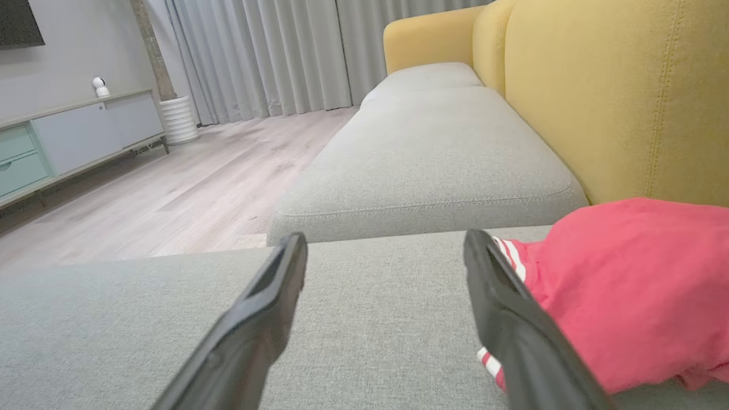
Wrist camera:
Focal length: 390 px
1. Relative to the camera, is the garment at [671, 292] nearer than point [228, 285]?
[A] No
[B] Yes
B
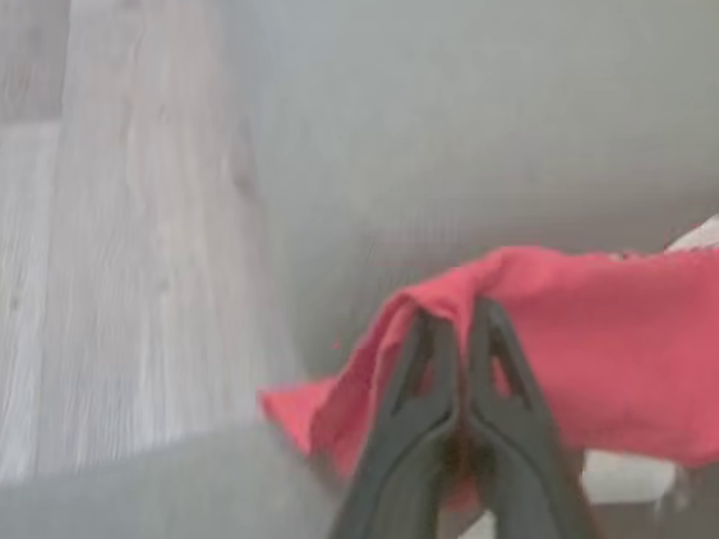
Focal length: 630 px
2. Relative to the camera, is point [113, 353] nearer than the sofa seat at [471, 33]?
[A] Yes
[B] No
B
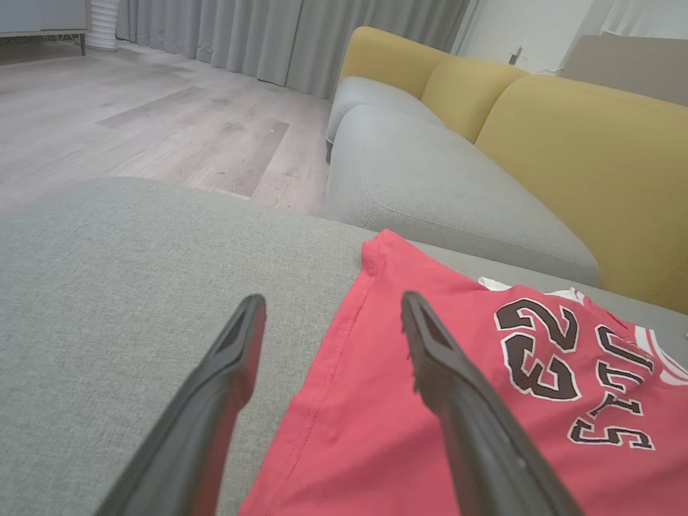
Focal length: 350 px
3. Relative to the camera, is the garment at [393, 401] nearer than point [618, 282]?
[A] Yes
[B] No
A
